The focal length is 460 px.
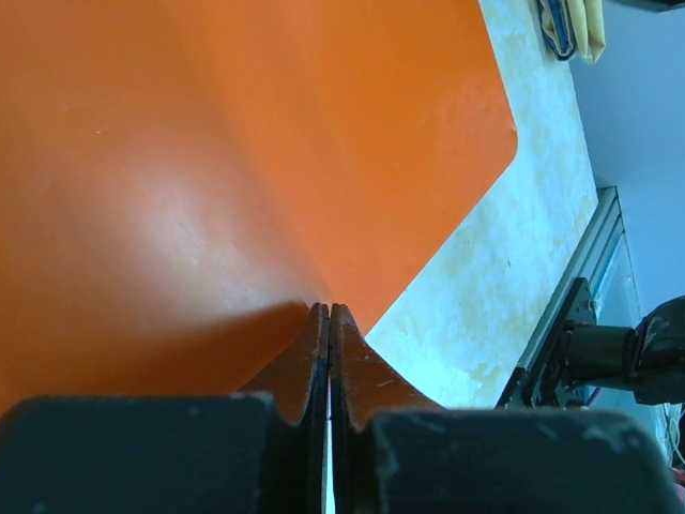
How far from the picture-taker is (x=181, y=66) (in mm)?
117

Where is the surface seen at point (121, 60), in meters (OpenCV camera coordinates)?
(-0.052, -0.046, 0.107)

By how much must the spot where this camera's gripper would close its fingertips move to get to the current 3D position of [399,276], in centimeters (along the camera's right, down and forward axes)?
(2.5, -1.2, 2.5)

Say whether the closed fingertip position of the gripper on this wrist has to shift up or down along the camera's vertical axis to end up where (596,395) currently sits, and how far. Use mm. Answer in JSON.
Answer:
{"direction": "down", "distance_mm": 133}

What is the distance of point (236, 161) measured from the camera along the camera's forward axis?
0.414ft

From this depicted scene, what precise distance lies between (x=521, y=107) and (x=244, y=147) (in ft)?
1.317

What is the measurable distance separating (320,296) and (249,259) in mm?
28

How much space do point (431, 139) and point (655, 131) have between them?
0.589 m

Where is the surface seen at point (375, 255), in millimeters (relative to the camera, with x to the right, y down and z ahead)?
(11, -1, 165)

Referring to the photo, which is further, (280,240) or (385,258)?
(385,258)

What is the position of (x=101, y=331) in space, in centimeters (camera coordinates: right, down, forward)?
(-5.3, 1.6, 10.0)

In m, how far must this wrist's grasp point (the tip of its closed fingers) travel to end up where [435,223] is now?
0.069

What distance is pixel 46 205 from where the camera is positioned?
0.310 ft

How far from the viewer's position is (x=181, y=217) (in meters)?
0.114

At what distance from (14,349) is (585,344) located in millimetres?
489

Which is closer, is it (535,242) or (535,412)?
(535,412)

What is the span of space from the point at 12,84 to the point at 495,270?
1.224ft

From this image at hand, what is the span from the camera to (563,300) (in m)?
0.513

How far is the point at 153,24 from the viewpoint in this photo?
0.113 metres

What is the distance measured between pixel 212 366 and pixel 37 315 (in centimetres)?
4.2

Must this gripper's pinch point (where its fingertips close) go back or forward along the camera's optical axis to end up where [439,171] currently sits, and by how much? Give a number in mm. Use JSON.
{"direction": "forward", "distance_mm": 46}

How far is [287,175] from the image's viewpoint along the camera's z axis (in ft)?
0.454

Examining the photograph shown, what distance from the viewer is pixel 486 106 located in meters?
0.226

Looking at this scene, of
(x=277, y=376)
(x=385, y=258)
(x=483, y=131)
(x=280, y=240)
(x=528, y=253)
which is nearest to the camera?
(x=277, y=376)

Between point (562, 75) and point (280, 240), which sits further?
point (562, 75)

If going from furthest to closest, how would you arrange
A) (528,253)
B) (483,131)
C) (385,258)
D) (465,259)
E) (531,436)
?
(528,253)
(465,259)
(483,131)
(385,258)
(531,436)

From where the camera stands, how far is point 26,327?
0.298ft
